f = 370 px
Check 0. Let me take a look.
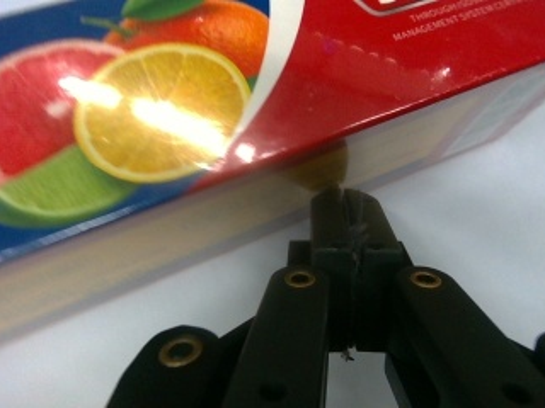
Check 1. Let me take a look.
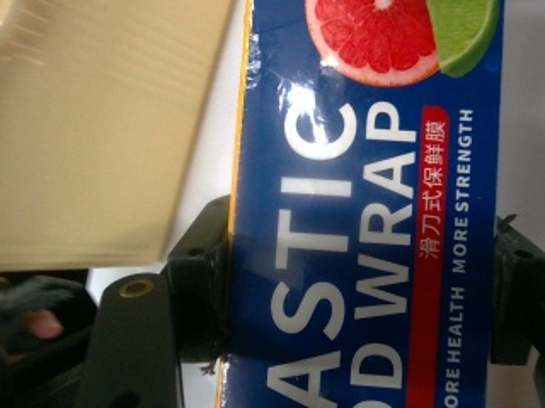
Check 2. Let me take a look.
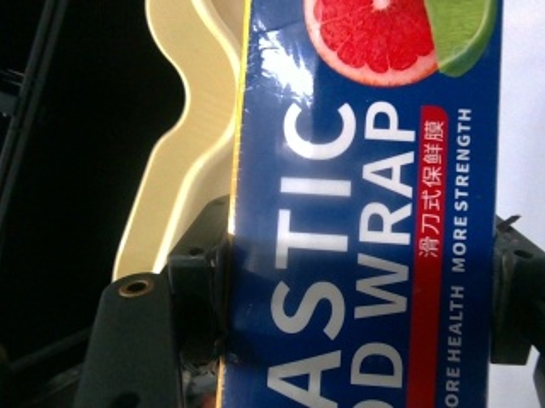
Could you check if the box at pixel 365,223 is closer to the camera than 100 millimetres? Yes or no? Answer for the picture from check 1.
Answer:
yes
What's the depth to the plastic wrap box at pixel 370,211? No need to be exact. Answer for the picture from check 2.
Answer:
77 millimetres
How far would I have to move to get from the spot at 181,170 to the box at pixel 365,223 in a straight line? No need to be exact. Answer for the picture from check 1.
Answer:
274 millimetres
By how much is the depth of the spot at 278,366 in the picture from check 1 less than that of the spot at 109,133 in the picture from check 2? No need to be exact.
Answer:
953 millimetres
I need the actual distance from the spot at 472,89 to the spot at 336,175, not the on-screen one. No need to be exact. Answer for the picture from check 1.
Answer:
34 millimetres
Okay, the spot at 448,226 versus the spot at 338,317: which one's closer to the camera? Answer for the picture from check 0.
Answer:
the spot at 338,317
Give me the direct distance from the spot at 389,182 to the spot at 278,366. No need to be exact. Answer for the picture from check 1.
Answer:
46 millimetres
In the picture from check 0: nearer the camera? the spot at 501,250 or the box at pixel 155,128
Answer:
the box at pixel 155,128
